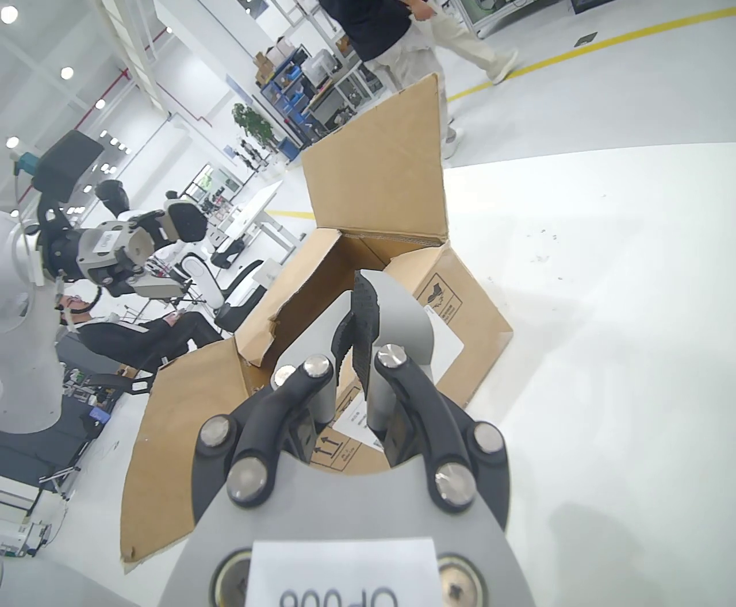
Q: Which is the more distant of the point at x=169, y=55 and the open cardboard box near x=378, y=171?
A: point at x=169, y=55
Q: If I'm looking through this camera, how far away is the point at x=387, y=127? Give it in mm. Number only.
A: 241
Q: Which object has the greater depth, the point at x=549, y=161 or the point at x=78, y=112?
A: point at x=78, y=112
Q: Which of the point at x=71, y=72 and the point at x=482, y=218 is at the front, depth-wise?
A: point at x=482, y=218
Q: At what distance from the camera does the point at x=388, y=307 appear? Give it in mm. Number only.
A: 102
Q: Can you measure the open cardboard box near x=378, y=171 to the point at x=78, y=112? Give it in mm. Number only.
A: 8640
